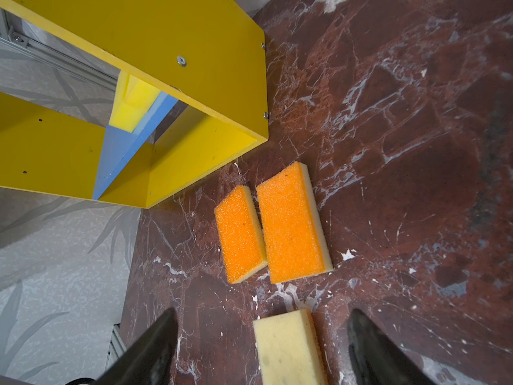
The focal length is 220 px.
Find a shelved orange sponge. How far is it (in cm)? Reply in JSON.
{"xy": [296, 247], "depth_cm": 22.8}
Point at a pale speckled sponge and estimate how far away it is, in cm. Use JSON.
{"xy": [285, 336], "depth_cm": 21.6}
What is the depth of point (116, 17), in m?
0.196
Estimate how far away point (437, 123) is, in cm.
17.6
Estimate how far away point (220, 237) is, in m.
0.328
